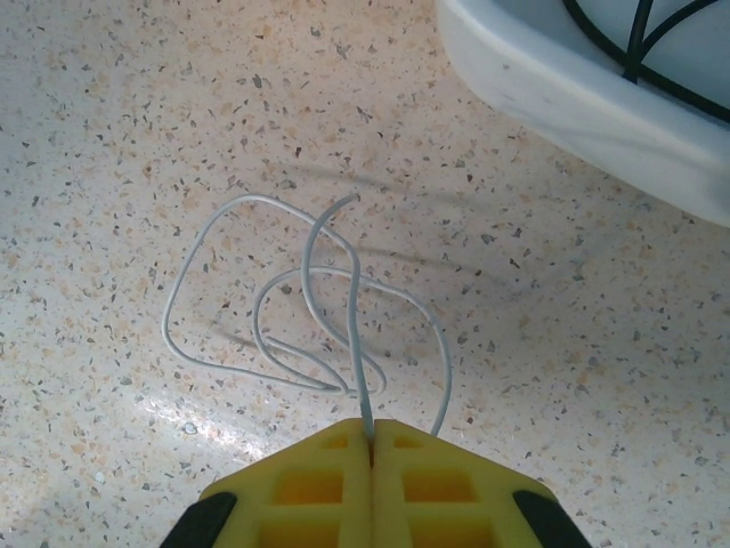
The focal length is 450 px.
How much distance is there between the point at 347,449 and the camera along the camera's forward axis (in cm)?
7.8

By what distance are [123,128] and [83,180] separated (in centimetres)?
2.5

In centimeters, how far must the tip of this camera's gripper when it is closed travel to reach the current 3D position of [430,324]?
6.4

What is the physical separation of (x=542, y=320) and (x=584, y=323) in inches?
0.53

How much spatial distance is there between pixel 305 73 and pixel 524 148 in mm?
79

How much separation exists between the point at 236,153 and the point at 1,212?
9.7 centimetres

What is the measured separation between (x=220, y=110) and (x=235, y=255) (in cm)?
5.2

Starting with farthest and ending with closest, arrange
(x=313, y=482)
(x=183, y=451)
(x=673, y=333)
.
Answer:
(x=183, y=451), (x=673, y=333), (x=313, y=482)

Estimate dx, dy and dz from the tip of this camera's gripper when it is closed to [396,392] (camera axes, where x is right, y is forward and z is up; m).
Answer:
(0.009, 0.059, -0.004)

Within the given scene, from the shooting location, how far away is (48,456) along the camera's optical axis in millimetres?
168

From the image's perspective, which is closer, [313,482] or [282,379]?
[313,482]

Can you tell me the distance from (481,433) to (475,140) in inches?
3.84

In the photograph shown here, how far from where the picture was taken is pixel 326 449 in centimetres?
7.7

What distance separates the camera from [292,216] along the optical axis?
0.156 metres

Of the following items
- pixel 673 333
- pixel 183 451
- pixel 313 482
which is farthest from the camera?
pixel 183 451

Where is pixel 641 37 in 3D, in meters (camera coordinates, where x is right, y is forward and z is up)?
(0.083, 0.133, 0.073)

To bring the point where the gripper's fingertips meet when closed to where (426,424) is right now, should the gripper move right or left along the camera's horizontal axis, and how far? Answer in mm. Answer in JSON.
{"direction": "right", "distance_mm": 19}

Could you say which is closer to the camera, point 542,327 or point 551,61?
point 551,61

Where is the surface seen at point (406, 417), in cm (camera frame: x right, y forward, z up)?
(1.4, 15.2, -4.7)

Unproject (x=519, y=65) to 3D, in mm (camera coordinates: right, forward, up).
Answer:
(30, 88, 42)

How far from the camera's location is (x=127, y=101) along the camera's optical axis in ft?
0.535

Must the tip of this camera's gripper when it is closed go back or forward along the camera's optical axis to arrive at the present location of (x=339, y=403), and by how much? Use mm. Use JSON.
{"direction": "forward", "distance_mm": 62}

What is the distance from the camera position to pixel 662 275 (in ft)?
0.466

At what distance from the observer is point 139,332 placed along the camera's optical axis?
16.3 centimetres

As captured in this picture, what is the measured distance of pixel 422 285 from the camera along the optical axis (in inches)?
5.95

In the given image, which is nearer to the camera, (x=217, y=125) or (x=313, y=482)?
(x=313, y=482)

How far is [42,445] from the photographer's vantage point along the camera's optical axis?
0.552 ft
